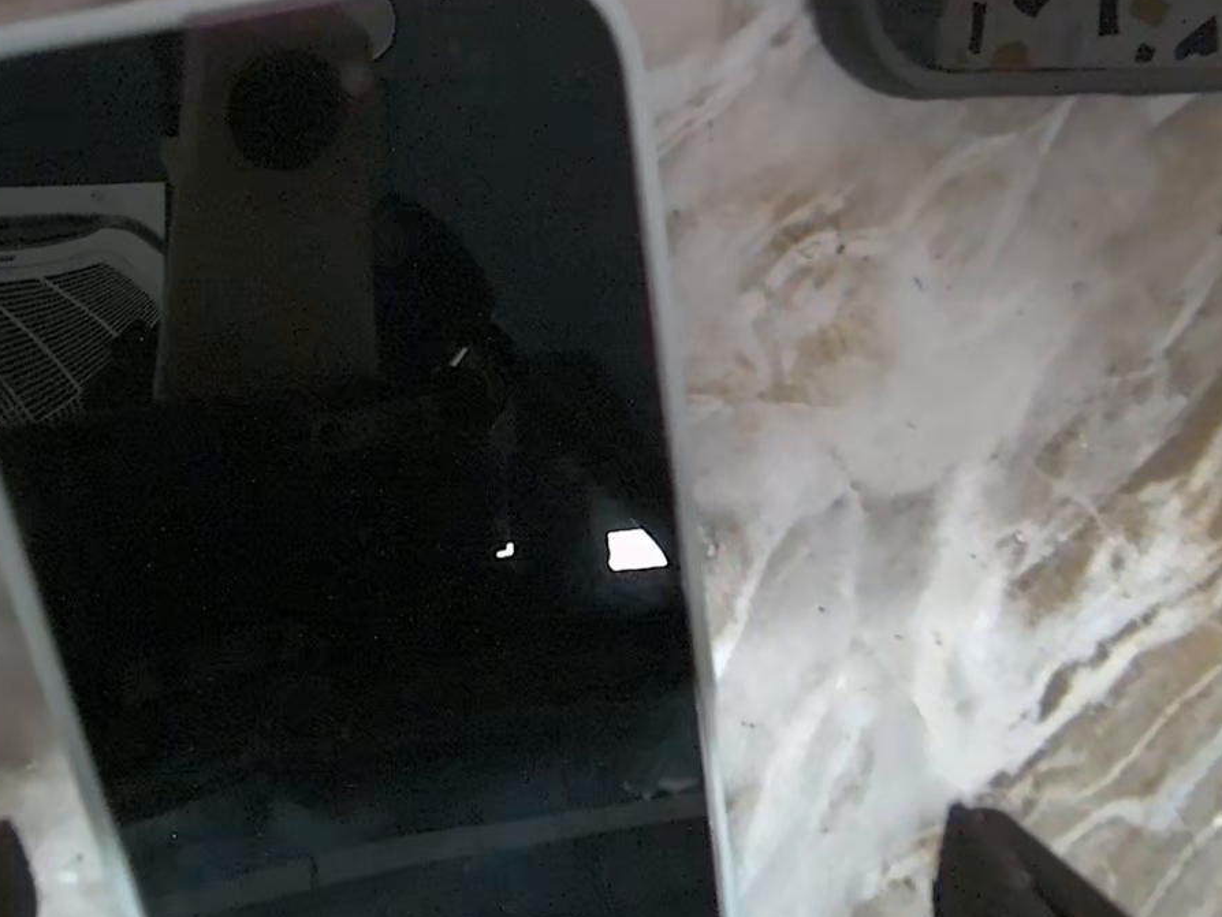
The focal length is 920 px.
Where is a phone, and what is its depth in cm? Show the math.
Pixel: (282, 222)
Opposite edges: (23, 622), (679, 515)
Apparent size = sqrt((679 - 23)**2 + (622 - 515)**2) = 665 px
True size ~ 7.4 cm
Depth = focal length * true size / apparent size = 920 * 7.4 / 665 = 10.2 cm
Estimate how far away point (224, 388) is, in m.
0.10
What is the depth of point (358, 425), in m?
0.10
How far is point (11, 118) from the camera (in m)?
0.09
